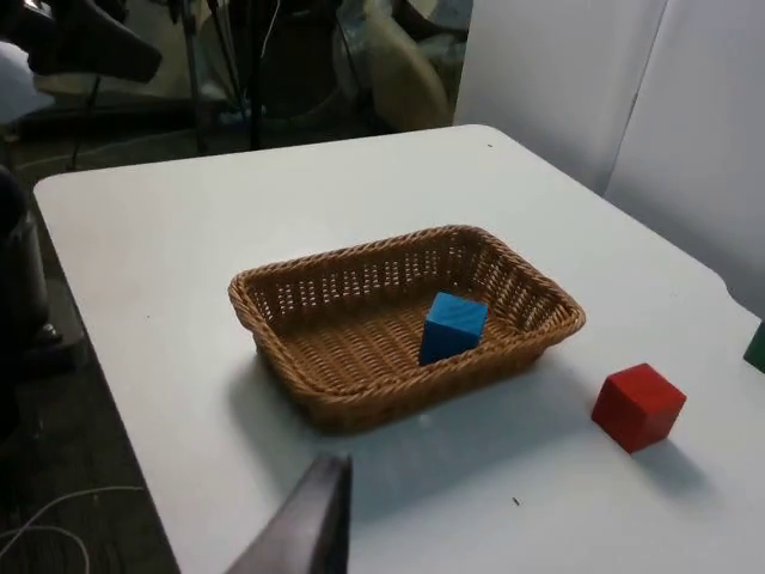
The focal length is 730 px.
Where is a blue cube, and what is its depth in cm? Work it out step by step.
Pixel: (453, 327)
Edge pixels: (424, 325), (479, 341)
Apparent size = √((479 - 424)² + (341 - 325)²) = 57 px
Real size ≈ 5.0 cm
Distance = focal length × real size / apparent size = 730 × 5.0 / 57 = 64.0 cm
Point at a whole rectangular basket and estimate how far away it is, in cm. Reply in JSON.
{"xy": [405, 322], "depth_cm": 73.1}
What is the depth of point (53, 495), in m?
1.439
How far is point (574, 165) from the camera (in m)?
1.153
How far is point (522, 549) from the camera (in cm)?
53.4
